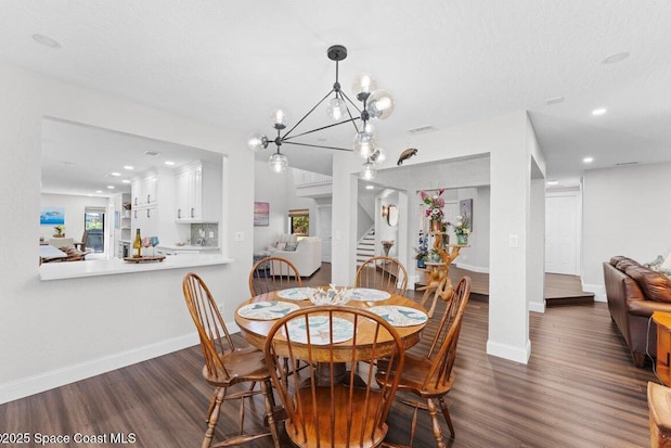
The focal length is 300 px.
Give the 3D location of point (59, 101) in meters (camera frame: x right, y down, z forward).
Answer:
(-2.29, -1.01, 2.47)

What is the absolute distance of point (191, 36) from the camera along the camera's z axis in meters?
1.88

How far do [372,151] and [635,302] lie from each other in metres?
3.07

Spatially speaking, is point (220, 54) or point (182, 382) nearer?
point (220, 54)

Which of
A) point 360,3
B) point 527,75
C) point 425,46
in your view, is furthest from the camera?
point 527,75

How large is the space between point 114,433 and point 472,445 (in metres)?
2.20

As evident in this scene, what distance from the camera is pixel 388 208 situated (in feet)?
35.3

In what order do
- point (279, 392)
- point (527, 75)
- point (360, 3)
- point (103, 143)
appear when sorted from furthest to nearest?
point (103, 143) > point (527, 75) > point (360, 3) > point (279, 392)

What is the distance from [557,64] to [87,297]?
4247 millimetres

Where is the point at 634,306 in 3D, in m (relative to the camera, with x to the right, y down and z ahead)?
(2.89, 0.79, 2.84)

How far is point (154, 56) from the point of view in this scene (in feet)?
6.97

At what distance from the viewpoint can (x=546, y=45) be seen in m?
1.93

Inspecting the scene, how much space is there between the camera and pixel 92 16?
1.72 meters

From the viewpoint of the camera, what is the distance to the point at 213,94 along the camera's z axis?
107 inches

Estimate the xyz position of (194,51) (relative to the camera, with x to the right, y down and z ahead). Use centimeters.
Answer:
(-96, -118, 205)

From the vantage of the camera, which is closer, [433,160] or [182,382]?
[182,382]

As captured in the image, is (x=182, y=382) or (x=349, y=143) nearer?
(x=182, y=382)

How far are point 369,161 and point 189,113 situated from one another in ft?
6.79

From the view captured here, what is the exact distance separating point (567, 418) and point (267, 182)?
9.11 metres

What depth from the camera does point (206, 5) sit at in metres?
1.62

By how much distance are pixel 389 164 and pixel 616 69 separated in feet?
7.43

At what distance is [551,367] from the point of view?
2806 mm

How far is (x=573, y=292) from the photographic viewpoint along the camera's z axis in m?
5.68
